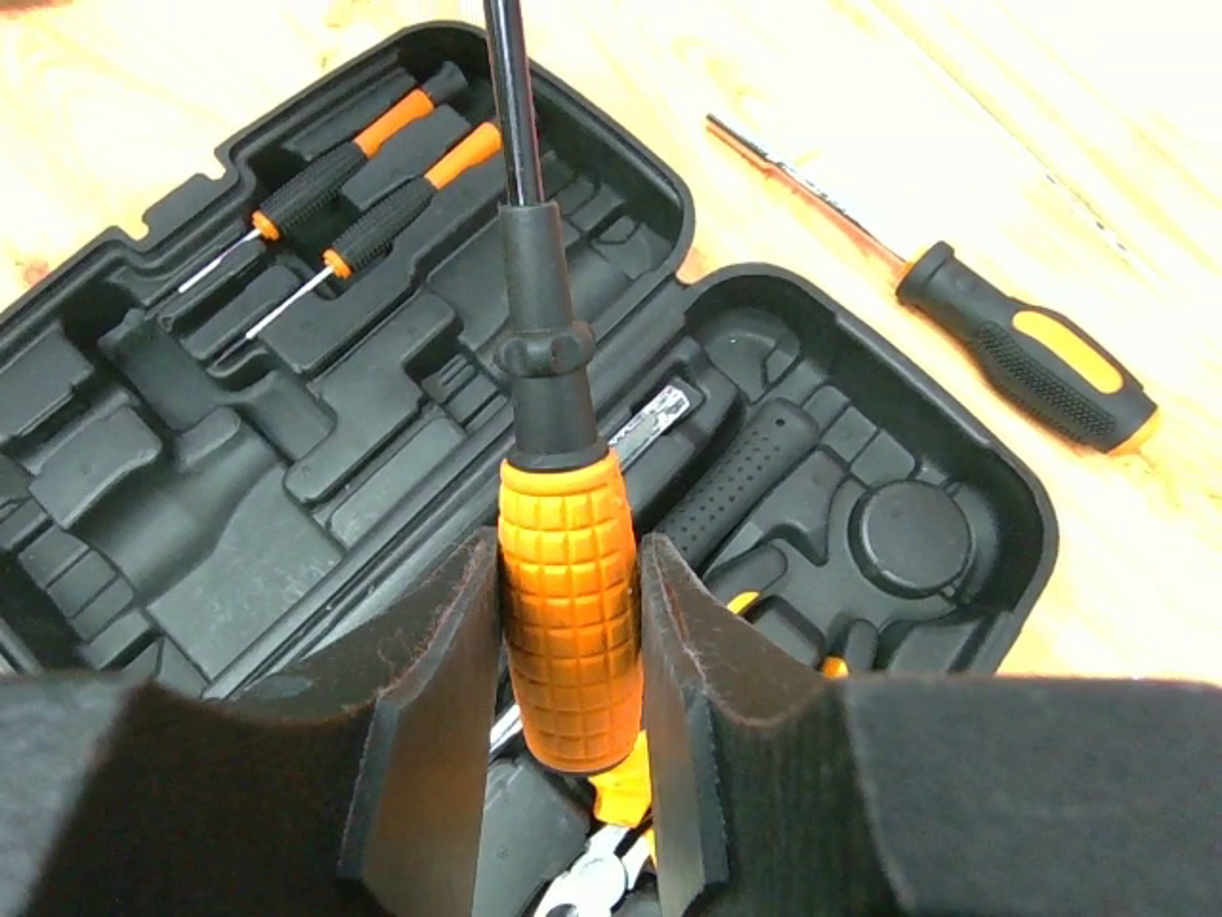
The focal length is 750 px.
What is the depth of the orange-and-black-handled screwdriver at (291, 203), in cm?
26.8
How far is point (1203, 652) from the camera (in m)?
0.246
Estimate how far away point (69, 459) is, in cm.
23.1
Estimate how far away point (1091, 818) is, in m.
0.030
